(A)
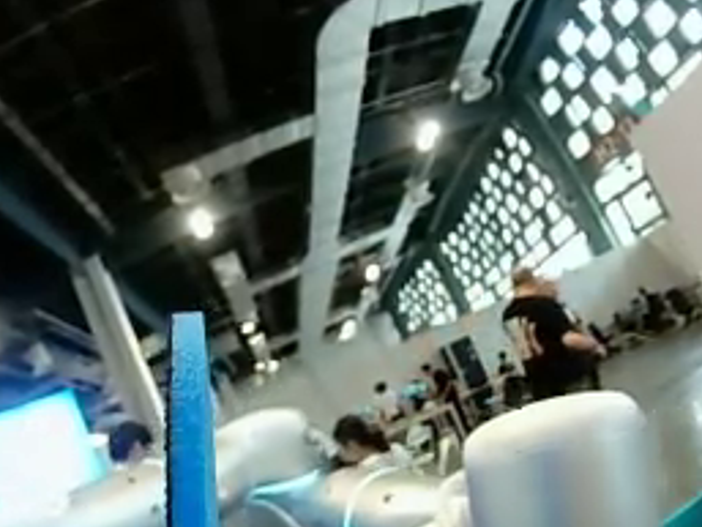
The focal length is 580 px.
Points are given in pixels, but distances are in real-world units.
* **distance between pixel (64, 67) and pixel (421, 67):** 4.17 m
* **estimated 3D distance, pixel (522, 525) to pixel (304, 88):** 6.55 m
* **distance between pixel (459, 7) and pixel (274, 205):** 3.61 m
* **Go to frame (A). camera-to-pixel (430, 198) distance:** 8.57 m
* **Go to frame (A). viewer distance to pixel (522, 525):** 0.23 m
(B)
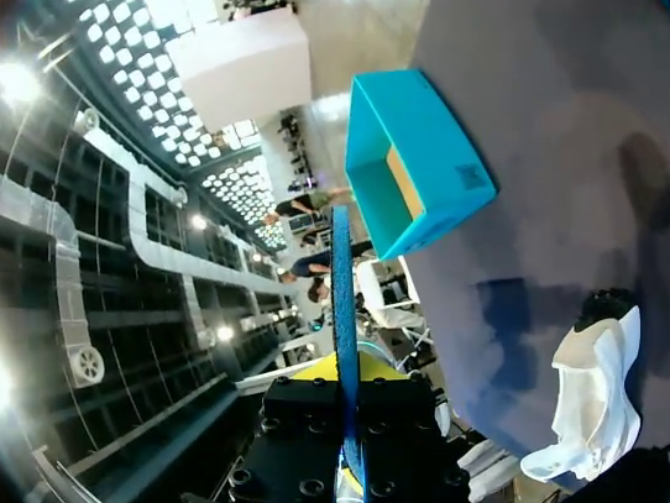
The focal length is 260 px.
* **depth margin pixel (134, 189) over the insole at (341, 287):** 4.43 m
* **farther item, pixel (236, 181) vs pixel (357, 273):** Pixel (236, 181)
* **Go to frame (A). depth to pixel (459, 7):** 6.22 m
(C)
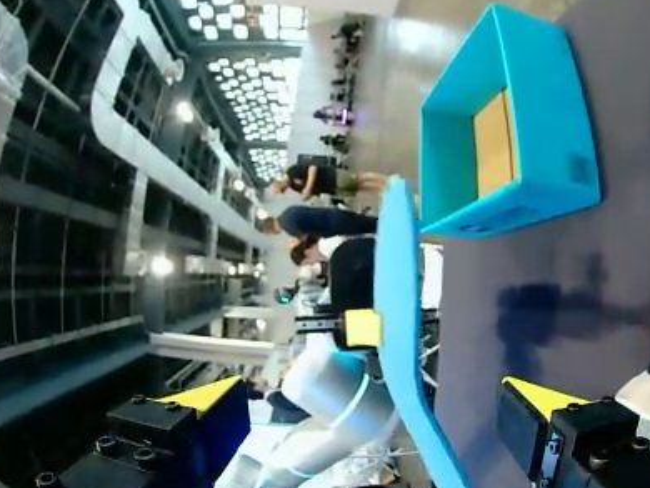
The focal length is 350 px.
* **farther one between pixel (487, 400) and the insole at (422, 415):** Pixel (487, 400)
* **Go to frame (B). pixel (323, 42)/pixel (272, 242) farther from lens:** Pixel (272, 242)
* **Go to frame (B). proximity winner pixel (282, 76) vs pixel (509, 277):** Pixel (509, 277)
